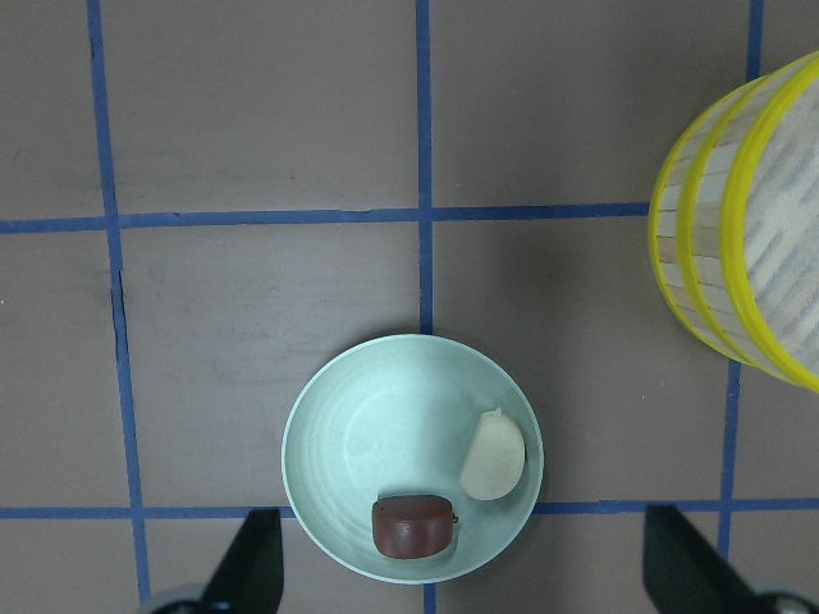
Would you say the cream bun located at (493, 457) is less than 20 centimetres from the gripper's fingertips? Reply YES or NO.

NO

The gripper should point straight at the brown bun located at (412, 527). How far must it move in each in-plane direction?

left: 1.3 centimetres; down: 13.4 centimetres

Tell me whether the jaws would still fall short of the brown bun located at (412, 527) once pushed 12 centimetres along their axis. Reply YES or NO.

YES

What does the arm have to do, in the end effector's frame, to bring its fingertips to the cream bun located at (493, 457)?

right: 4.6 centimetres; down: 8.0 centimetres; forward: 26.6 centimetres

